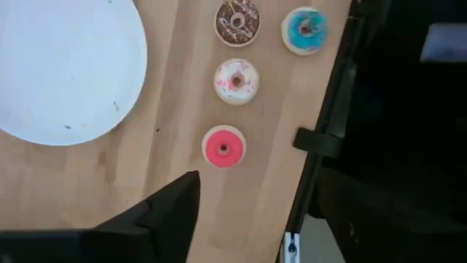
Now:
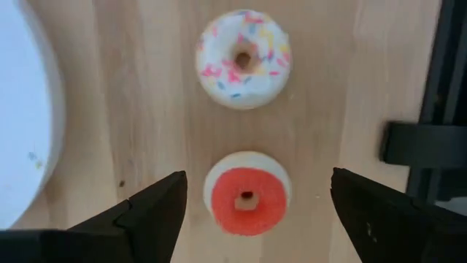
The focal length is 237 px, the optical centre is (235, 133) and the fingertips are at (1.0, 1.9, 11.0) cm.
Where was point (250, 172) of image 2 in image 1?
[229, 133]
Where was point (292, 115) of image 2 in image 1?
[254, 114]
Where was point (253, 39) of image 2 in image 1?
[243, 73]
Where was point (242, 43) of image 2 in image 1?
[238, 74]
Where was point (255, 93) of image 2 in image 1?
[238, 97]
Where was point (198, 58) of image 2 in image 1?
[216, 76]
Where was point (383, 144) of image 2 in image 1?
[295, 137]
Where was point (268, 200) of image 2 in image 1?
[234, 151]
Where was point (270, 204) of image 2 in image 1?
[234, 153]
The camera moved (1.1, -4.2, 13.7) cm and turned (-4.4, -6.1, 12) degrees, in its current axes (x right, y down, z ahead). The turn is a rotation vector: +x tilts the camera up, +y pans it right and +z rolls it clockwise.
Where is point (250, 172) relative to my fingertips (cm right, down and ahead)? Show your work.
Match in image 1: (229, 133)
Lens distortion: small
With the camera's turn undone = (229, 133) rotated by (4.4, 6.1, -12) degrees = (252, 113)
Parallax in y = 113 - 172 = -59 px
Pixels from centre = 113 - 133 = -20 px
Depth = (focal length · move down - pixels from centre · move ahead) / parallax = (237 · (-4.2) - (-20) · 13.7) / (-59) = (-995.4 - (-274)) / (-59) = -721.4 / (-59) = 12.2 cm
Right of the camera = (x - centre x) · depth / focal length = (250 - 235) · 12.2 / 237 = 0.8 cm
Down from the camera = (y - centre y) · depth / focal length = (172 - 133) · 12.2 / 237 = 2.0 cm
From the fingertips = (right, down, depth) - fingertips = (0.8, 2.0, 12.2) - (1.0, 1.9, 11.0) = (-0.2, 0.1, 1.2) cm
Between the fingers? maybe
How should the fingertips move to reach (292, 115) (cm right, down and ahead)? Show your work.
Match in image 1: (254, 114)
Lens distortion: small
With the camera's turn undone = (254, 114) rotated by (4.4, 6.1, -12) degrees = (273, 89)
Parallax in y = 89 - 115 = -26 px
Pixels from centre = 89 - 133 = -44 px
Depth = (focal length · move down - pixels from centre · move ahead) / parallax = (237 · (-4.2) - (-44) · 13.7) / (-26) = (-995.4 - (-602.8)) / (-26) = -392.6 / (-26) = 15.1 cm
Right of the camera = (x - centre x) · depth / focal length = (292 - 235) · 15.1 / 237 = 3.6 cm
Down from the camera = (y - centre y) · depth / focal length = (115 - 133) · 15.1 / 237 = -1.1 cm
From the fingertips = (right, down, depth) - fingertips = (3.6, -1.1, 15.1) - (1.0, 1.9, 11.0) = (2.6, -3.0, 4.1) cm
Between the fingers? no
